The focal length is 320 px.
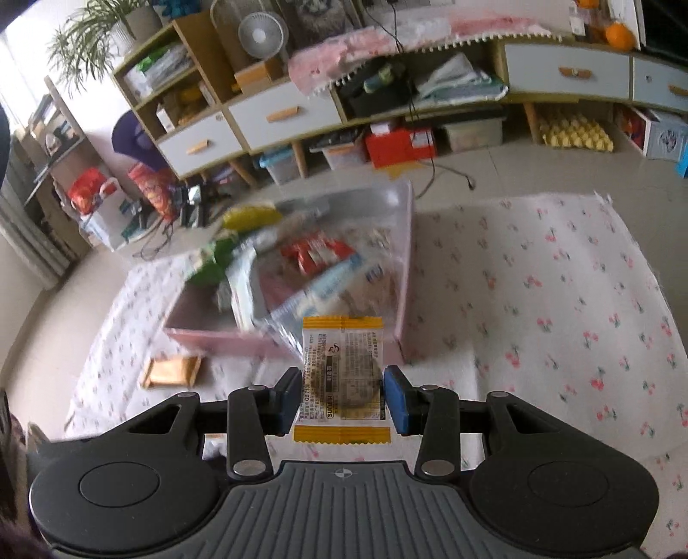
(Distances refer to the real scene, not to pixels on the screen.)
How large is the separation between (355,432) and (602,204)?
36.0 centimetres

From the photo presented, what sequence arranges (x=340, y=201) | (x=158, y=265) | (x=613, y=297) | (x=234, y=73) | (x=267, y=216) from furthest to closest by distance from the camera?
1. (x=234, y=73)
2. (x=158, y=265)
3. (x=340, y=201)
4. (x=267, y=216)
5. (x=613, y=297)

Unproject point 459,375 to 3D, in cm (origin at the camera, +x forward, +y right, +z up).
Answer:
(23.3, 8.9, -6.1)

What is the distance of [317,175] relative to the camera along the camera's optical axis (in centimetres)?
116.7

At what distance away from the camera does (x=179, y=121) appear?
102.3cm

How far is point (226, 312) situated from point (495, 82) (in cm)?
95.4

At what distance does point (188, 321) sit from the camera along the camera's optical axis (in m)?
0.340

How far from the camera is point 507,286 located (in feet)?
0.869

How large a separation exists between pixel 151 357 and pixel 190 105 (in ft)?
3.842

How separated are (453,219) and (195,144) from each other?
1.133m

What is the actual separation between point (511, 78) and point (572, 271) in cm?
82.7

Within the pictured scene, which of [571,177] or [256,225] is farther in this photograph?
[571,177]

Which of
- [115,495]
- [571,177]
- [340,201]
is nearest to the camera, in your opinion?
[115,495]

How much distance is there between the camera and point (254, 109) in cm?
92.8

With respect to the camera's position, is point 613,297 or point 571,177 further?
point 571,177

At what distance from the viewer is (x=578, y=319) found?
219 millimetres

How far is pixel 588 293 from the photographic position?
0.742 feet

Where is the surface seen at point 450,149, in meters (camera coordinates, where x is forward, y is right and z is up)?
(0.992, 0.367, 0.512)

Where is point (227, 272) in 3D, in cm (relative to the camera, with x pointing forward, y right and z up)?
(32.6, -12.5, 2.6)

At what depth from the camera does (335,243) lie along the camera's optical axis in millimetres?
290

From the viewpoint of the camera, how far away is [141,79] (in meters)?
0.826

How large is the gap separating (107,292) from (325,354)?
1.710 m
